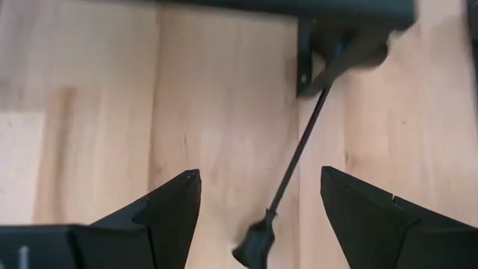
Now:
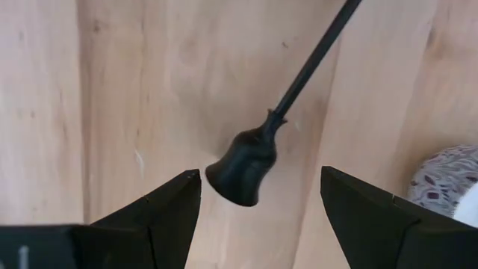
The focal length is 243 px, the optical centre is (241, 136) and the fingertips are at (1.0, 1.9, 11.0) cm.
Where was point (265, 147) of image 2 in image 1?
[267, 233]
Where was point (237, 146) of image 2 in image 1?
[250, 233]
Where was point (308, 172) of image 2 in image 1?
[296, 247]
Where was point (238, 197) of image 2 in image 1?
[255, 264]
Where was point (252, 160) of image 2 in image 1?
[260, 240]
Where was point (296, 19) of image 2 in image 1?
[272, 153]
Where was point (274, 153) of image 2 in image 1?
[272, 236]
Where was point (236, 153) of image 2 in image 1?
[250, 237]
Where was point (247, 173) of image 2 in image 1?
[259, 248]
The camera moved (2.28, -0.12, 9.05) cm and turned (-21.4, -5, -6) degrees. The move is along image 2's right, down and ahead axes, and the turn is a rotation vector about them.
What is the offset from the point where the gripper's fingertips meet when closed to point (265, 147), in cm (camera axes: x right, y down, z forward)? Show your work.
Match in image 1: (267, 233)
Lens distortion: small
With the camera's turn undone = (267, 233) rotated by (21.4, 5, 6) degrees = (281, 141)
Parallax in x = 281 − 265 = 16 px
Pixels from centre = 281 − 241 = 40 px
Depth = (focal length × move right − pixels from centre × move ahead) ÷ parallax = (243 × 2.28 − 40 × 9.05) ÷ 16 = (554.04 − 362) ÷ 16 = 192.04 ÷ 16 = 12.0 cm
Right of the camera = (x − centre x) × depth ÷ focal length = (265 − 241) × 12.0 ÷ 243 = 1.2 cm
Down from the camera = (y − centre y) × depth ÷ focal length = (147 − 136) × 12.0 ÷ 243 = 0.5 cm
Offset = (right, down, depth) − fingertips = (1.2, 0.5, 12.0) − (1.0, 1.9, 11.0) = (0.2, -1.4, 1.0) cm
Between the fingers? maybe
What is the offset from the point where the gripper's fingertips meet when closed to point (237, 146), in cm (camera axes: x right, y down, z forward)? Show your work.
Match in image 1: (250, 233)
Lens distortion: small
With the camera's turn undone = (250, 233) rotated by (21.4, 5, 6) degrees = (265, 139)
Parallax in x = 265 − 237 = 28 px
Pixels from centre = 265 − 241 = 24 px
Depth = (focal length × move right − pixels from centre × move ahead) ÷ parallax = (243 × 2.28 − 24 × 9.05) ÷ 28 = (554.04 − 217.2) ÷ 28 = 336.84 ÷ 28 = 12.0 cm
Right of the camera = (x − centre x) × depth ÷ focal length = (237 − 241) × 12.0 ÷ 243 = -0.2 cm
Down from the camera = (y − centre y) × depth ÷ focal length = (146 − 136) × 12.0 ÷ 243 = 0.5 cm
Offset = (right, down, depth) − fingertips = (-0.2, 0.5, 12.0) − (1.0, 1.9, 11.0) = (-1.2, -1.4, 1.0) cm
Between the fingers? maybe
